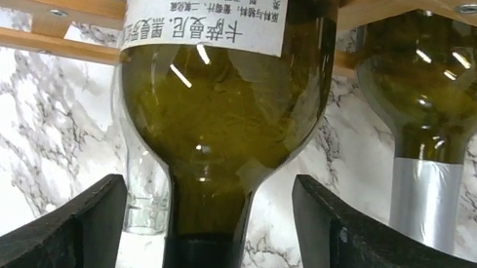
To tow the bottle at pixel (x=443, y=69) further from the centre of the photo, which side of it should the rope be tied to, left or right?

right

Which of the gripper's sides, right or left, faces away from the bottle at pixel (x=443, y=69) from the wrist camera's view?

left

